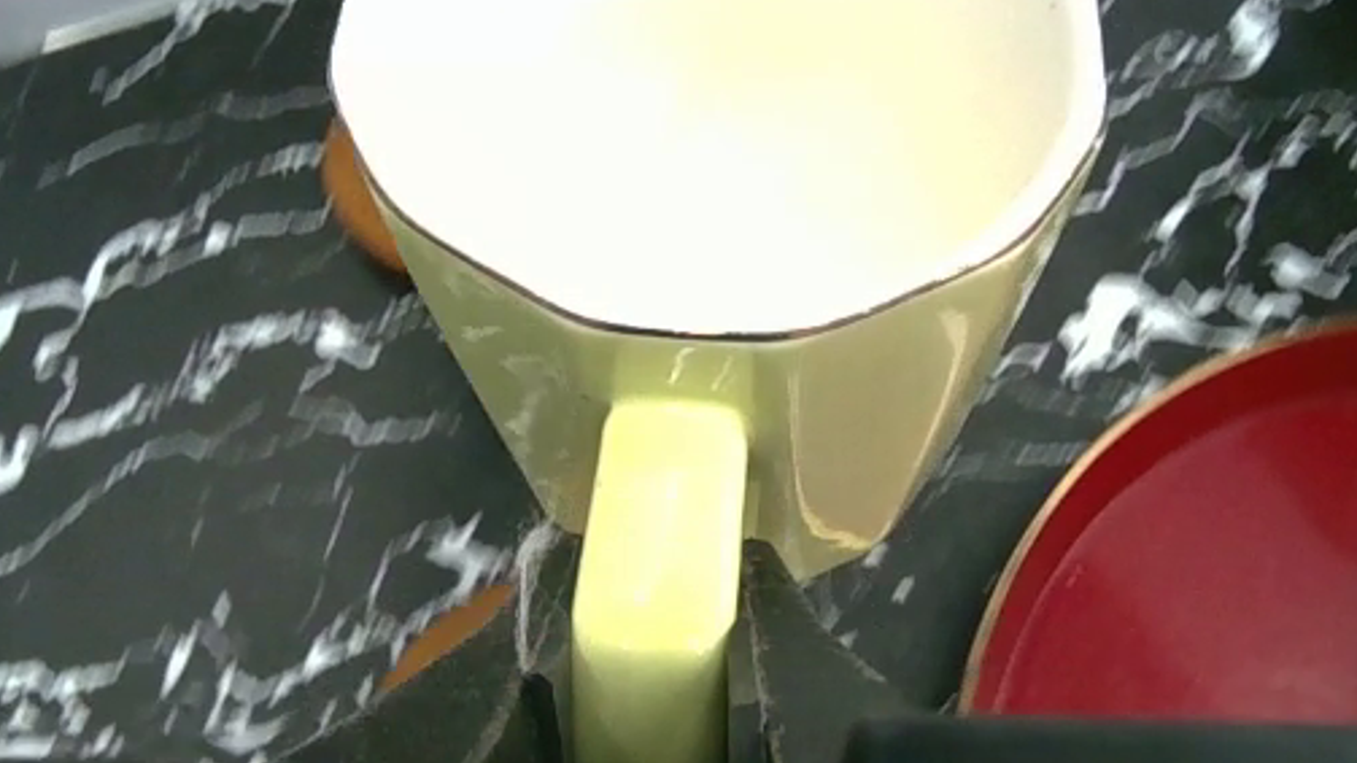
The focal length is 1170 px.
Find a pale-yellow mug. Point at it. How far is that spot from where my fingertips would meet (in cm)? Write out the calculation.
Where the fingertips would meet: at (660, 563), depth ≈ 14.9 cm
Pale-yellow mug: at (716, 49), depth ≈ 14.1 cm
Forward = object depth - fingertip depth = 14.1 - 14.9 = -0.8 cm
Right of the fingertips ≈ 0.7 cm
Down from the fingertips ≈ -6.3 cm
Distance = √(forward² + right² + down²) = √((-0.8)² + 0.7² + (-6.3)²) = 6.4 cm
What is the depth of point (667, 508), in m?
0.112
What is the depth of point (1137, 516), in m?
0.313
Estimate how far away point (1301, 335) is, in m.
0.315
